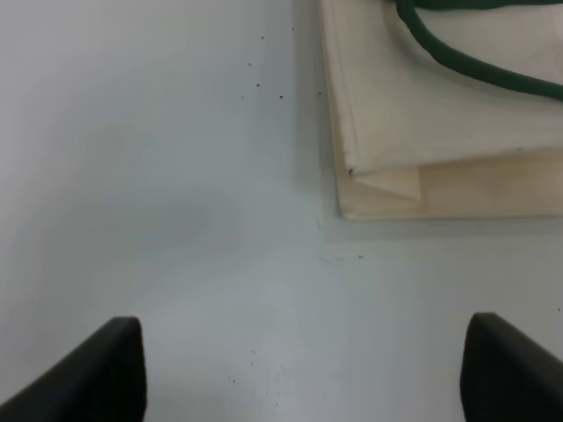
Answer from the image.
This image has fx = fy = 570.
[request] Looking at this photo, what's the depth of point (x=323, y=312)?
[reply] Around 33.3 cm.
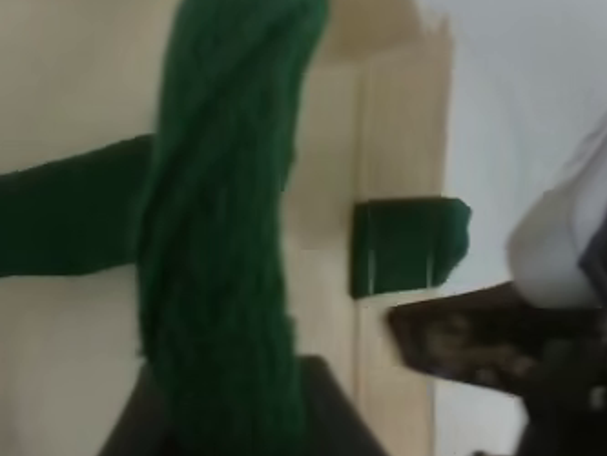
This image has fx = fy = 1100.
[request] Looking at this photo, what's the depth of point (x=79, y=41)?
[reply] Around 40.8 cm.
